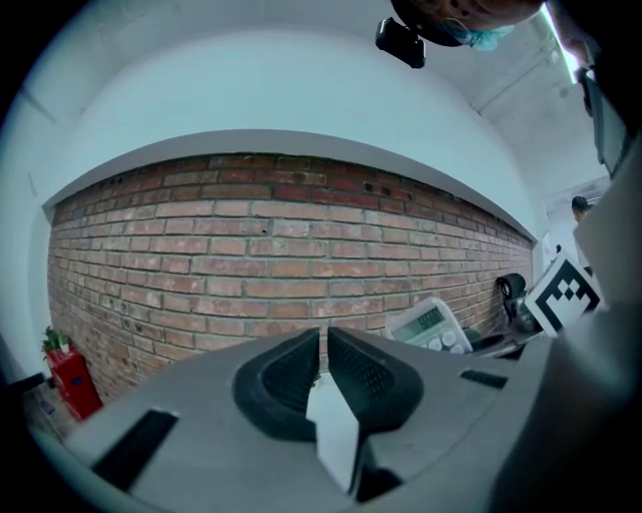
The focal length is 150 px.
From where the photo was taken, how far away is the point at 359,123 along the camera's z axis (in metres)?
0.353

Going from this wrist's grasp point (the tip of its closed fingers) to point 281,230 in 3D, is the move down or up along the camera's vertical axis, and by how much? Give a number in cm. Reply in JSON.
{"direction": "up", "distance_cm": 12.6}

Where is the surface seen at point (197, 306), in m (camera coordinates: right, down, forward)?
(-0.358, 0.144, 0.350)

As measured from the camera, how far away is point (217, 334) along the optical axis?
355mm

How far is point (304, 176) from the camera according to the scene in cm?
44.8

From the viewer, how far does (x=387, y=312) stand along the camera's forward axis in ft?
1.523

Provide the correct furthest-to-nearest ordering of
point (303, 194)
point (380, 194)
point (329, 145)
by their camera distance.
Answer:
point (380, 194), point (303, 194), point (329, 145)

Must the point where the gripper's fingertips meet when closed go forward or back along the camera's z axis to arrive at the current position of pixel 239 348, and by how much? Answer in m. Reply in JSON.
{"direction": "back", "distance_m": 0.039}

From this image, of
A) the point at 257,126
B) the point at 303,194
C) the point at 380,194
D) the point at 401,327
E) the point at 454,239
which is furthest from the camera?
the point at 454,239

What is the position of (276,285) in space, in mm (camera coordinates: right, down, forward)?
(-126, 80, 404)

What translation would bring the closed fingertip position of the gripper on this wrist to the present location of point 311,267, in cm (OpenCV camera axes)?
(-3.8, -2.2, 31.9)

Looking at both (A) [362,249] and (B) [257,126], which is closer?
(B) [257,126]

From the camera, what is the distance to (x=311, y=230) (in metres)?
0.440

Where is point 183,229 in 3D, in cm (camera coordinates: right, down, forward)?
(-42.0, -8.0, 36.0)

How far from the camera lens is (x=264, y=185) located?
1.382 ft

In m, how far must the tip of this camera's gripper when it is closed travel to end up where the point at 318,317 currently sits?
0.334

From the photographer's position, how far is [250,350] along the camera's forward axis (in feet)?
0.228

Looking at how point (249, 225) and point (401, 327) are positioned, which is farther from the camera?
point (249, 225)

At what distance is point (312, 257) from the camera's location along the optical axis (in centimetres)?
43.3

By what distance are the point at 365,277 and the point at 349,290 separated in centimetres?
6.7

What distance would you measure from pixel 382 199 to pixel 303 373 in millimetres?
549

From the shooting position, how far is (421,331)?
16.3 cm

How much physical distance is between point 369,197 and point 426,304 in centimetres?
41.9

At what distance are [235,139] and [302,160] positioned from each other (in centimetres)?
21.7

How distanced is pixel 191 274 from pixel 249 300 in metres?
0.194

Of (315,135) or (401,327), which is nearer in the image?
(401,327)

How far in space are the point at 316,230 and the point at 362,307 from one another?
0.273 m
